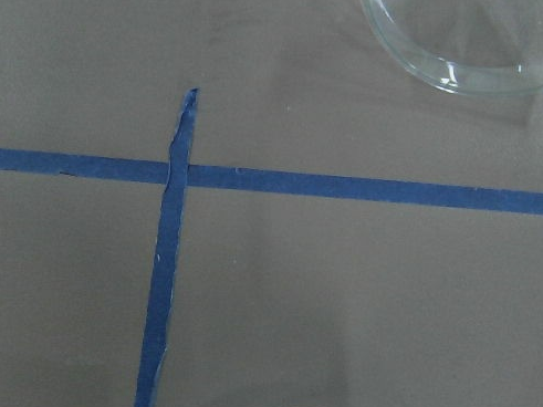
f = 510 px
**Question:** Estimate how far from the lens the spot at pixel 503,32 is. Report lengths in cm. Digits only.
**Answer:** 23.8

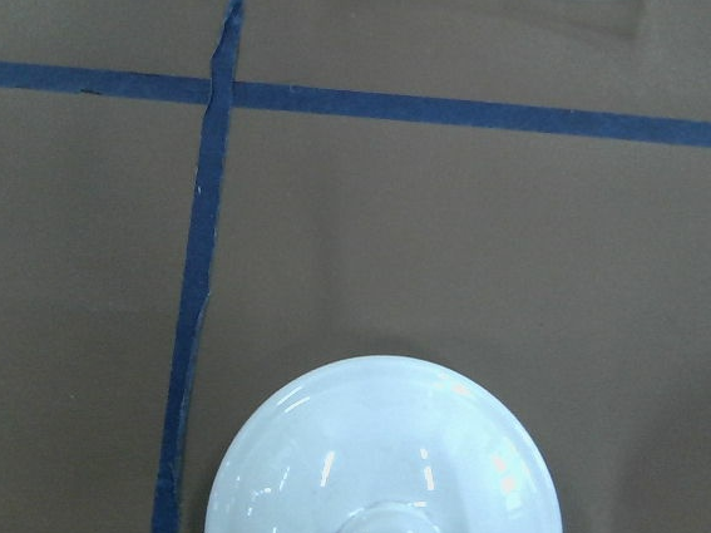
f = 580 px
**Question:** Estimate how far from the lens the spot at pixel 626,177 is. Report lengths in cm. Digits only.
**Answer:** 21.1

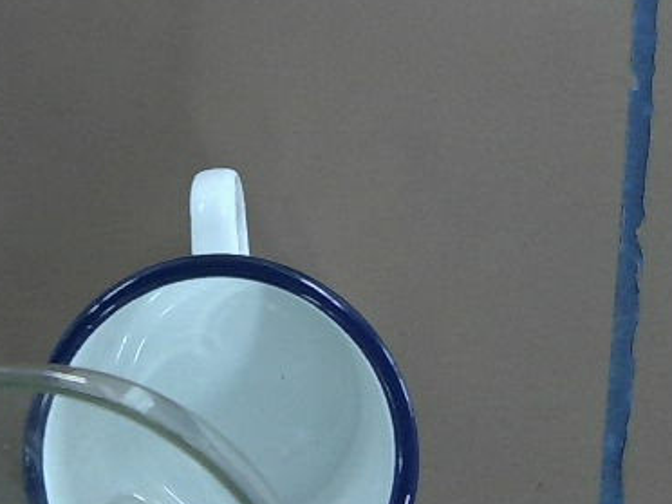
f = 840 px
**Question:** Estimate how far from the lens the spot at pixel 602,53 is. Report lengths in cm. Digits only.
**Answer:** 33.9

